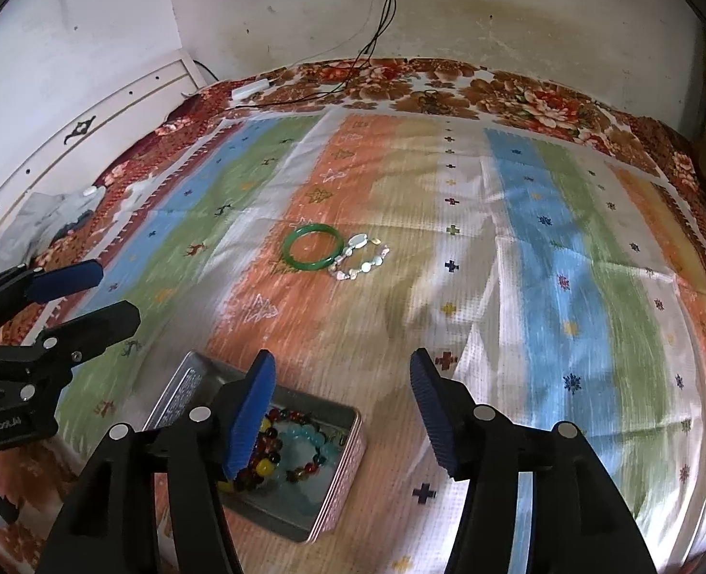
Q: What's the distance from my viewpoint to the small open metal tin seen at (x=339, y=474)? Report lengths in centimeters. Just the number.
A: 14.0
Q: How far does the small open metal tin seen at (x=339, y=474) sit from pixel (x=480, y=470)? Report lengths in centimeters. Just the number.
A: 11.1
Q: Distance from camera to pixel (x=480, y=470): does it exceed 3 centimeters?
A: yes
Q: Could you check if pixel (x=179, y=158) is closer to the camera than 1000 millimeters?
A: yes
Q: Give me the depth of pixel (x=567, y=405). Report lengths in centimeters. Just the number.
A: 20.0
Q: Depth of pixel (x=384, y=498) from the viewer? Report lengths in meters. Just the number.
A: 0.170
